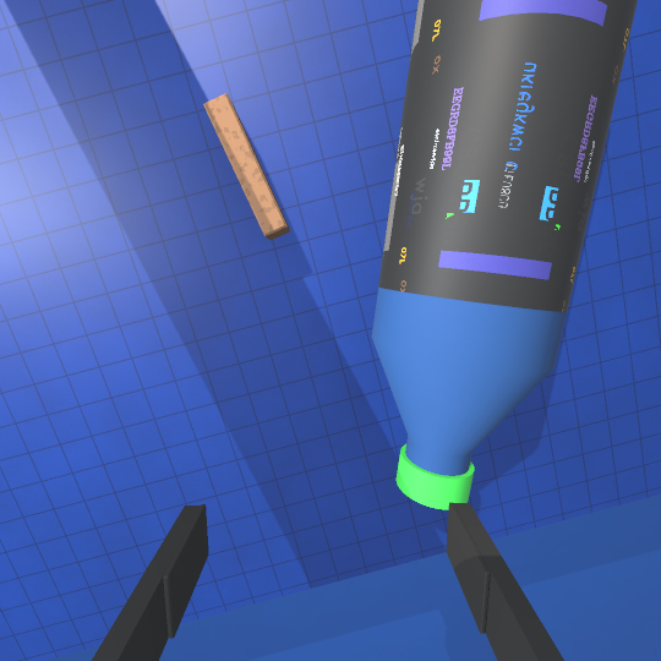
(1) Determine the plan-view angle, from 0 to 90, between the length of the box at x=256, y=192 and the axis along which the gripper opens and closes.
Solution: 66°
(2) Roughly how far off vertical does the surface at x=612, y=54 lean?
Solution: 58°
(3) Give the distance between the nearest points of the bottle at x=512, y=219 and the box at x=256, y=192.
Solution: 3.9 cm
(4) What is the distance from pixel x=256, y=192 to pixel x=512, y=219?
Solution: 9.3 cm
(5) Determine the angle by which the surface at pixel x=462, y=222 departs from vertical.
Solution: 60°
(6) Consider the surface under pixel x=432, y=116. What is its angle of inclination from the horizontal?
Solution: 57°
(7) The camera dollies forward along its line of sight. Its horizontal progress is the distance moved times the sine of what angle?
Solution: 10°
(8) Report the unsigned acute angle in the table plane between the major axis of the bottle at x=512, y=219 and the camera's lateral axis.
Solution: 83°
